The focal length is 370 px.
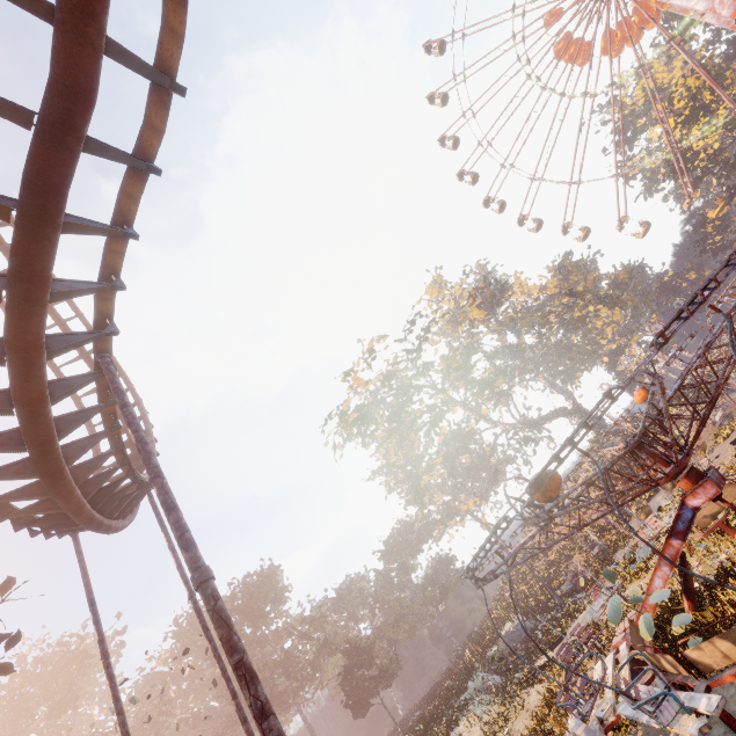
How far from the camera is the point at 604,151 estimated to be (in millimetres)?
71550

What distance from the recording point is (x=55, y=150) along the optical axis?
3.40 m

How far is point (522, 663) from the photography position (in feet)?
68.0

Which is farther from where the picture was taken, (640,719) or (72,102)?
(640,719)

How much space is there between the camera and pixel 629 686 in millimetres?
5125

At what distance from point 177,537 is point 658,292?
75.8m

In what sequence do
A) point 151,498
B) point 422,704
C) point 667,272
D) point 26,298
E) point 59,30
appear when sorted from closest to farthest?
point 59,30 → point 26,298 → point 151,498 → point 422,704 → point 667,272

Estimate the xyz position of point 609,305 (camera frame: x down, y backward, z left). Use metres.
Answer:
(-7.60, -45.20, -29.41)

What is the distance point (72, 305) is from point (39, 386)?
1490cm

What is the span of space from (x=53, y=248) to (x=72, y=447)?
418 centimetres

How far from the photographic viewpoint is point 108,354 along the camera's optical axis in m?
5.85

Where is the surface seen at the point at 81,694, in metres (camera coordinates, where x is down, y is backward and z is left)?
(41.88, -47.52, 36.62)

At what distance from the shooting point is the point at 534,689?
14.7 metres

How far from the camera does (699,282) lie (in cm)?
5521

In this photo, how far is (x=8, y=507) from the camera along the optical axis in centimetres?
738

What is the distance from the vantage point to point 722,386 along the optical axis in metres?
7.34

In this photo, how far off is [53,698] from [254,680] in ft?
207

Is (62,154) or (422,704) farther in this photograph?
(422,704)

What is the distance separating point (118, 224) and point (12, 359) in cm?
209

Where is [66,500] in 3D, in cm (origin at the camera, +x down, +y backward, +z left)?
(235, -659, 535)

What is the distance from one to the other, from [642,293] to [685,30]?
3831 centimetres

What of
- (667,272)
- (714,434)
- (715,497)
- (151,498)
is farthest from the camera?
(667,272)

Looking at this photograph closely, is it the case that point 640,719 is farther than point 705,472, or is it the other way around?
point 705,472
